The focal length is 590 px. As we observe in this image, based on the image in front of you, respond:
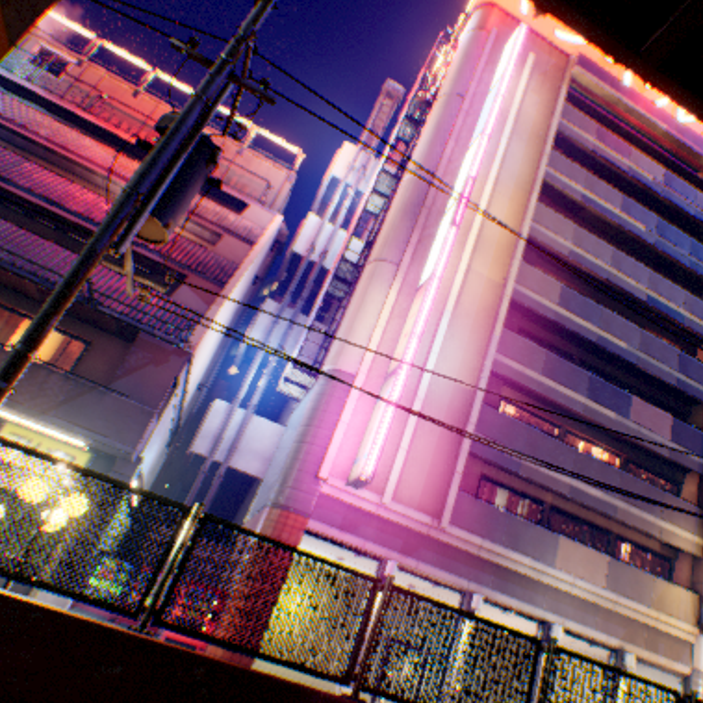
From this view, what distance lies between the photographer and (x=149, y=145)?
9.00 meters

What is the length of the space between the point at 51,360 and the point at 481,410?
12.6 metres

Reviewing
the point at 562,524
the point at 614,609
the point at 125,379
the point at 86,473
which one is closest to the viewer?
the point at 86,473

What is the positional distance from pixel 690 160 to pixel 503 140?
11392 mm

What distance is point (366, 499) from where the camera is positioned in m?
17.2

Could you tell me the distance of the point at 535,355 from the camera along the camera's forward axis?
20.8 meters

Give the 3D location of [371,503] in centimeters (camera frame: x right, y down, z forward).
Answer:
(68, 447, 1719)

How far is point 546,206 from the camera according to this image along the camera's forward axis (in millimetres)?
23777

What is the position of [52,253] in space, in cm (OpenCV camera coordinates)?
(-788, -259, 1728)

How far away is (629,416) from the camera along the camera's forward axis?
21.1 meters

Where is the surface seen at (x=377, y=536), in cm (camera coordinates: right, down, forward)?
(83, 540, 1700)

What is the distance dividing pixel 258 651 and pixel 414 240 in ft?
54.2

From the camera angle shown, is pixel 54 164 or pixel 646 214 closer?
pixel 54 164

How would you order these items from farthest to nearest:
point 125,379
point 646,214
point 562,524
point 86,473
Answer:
point 646,214 → point 562,524 → point 125,379 → point 86,473

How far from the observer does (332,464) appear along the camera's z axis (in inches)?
684

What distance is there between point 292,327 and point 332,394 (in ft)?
20.0

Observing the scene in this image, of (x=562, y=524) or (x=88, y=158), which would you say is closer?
(x=562, y=524)

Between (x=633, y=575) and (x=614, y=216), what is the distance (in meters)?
14.9

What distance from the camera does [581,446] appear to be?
22063 millimetres

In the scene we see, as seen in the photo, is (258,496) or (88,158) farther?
(88,158)

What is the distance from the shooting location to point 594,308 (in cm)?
2252

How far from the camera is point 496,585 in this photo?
17486mm

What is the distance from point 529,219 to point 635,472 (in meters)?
10.9
